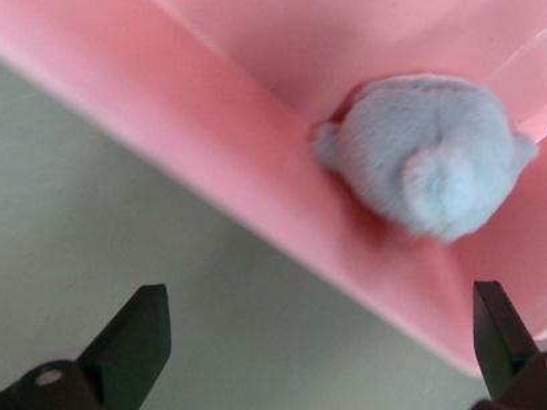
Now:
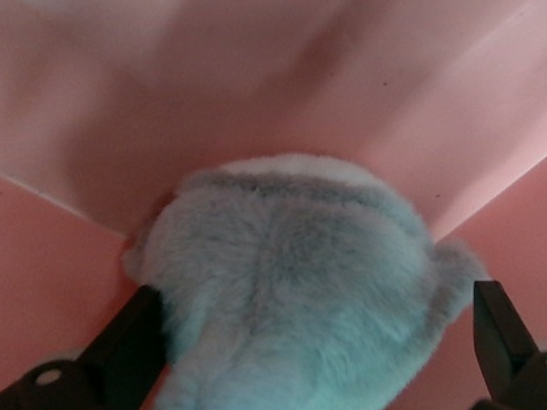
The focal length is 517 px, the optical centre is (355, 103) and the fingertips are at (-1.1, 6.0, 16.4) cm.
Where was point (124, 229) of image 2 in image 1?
[314, 130]
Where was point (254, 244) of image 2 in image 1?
[432, 109]
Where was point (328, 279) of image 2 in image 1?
[474, 126]
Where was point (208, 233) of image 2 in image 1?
[401, 107]
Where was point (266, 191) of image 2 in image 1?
[425, 87]
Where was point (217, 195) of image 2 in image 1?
[396, 90]
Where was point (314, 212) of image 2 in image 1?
[458, 95]
